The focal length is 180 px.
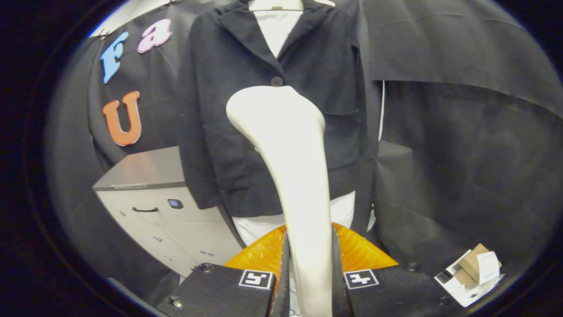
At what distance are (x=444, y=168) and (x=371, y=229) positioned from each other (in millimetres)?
864

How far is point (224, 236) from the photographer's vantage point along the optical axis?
0.458 meters

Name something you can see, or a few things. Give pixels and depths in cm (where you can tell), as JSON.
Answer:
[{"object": "jacket", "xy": [231, 134], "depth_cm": 33.3}, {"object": "cabinet", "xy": [148, 195]}, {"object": "steamer", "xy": [291, 173], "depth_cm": 12.1}, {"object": "hanger", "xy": [274, 1]}]

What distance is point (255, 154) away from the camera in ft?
1.164

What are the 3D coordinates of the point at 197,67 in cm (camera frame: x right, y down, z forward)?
(-17.8, -19.9, 28.0)

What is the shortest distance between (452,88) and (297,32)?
0.578 m

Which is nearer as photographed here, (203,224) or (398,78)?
(203,224)

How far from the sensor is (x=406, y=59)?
49.1cm

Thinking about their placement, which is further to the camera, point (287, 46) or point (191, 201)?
point (191, 201)

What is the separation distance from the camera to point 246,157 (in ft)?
1.148

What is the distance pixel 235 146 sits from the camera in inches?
13.41

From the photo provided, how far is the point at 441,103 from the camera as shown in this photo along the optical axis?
444mm

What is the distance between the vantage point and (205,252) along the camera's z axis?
48.4cm

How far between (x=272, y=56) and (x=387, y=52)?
0.666m

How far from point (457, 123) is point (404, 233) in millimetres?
831

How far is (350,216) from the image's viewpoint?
466mm

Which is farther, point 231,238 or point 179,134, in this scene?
point 231,238

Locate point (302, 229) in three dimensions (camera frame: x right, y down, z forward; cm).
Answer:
(1.2, 5.3, 10.7)
